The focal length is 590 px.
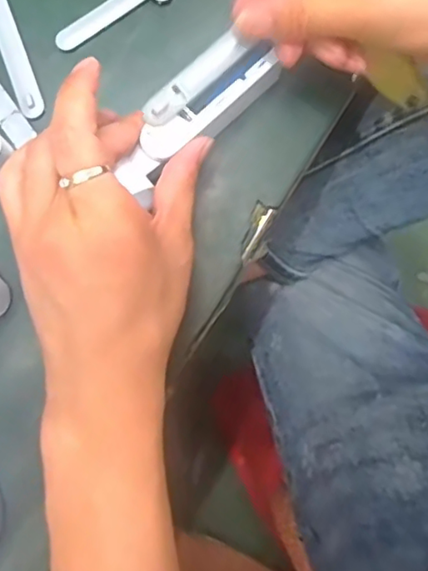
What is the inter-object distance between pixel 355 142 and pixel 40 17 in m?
0.240

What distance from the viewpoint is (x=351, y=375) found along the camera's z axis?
1.581 feet

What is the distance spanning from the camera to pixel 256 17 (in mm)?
271

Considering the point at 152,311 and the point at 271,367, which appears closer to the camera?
the point at 152,311

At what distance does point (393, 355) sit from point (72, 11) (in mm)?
357

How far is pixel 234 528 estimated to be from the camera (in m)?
1.120

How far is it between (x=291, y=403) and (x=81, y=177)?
320 millimetres

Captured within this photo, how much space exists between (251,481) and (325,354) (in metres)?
0.426

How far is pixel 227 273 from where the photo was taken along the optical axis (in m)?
0.346

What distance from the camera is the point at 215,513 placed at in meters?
1.119

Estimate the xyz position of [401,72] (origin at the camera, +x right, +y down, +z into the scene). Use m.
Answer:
(0.108, -0.123, 0.330)

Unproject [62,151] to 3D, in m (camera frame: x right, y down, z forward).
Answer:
(-0.064, -0.057, 0.242)

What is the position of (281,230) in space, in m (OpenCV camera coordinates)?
(0.051, -0.047, 0.474)

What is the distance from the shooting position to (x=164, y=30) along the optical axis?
351 millimetres

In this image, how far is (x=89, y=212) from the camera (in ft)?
0.812

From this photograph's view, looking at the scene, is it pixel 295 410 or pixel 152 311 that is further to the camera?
pixel 295 410

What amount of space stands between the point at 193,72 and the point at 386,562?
33.5 cm

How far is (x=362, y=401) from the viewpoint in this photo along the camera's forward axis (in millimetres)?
463

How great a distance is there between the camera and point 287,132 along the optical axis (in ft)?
1.131

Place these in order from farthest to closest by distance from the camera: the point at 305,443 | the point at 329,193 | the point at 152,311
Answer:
the point at 305,443
the point at 329,193
the point at 152,311

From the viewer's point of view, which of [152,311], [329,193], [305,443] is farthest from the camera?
[305,443]

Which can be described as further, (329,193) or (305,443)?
(305,443)
